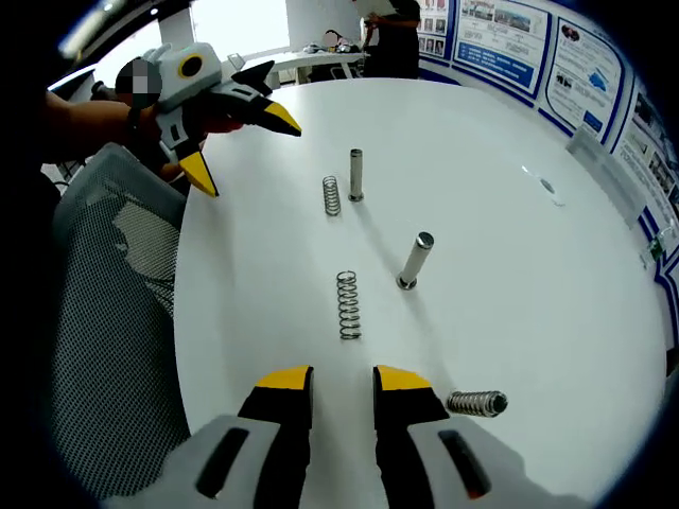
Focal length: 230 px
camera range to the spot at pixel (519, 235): 20.8 cm
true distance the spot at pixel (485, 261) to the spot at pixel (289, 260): 18.8 cm
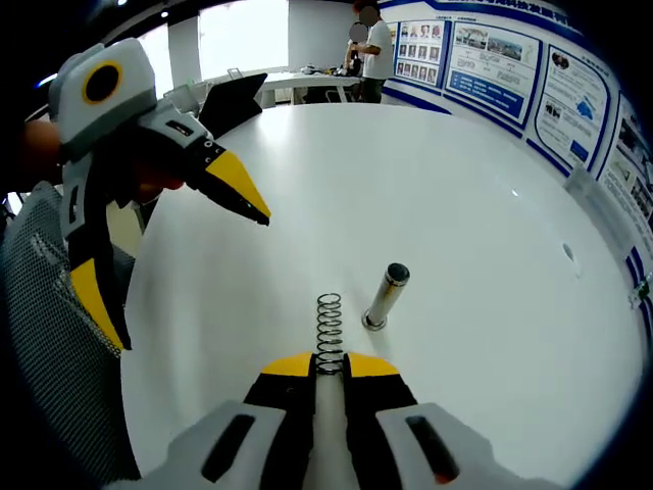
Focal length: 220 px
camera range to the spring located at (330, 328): 13.5 cm
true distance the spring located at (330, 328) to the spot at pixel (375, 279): 5.2 cm
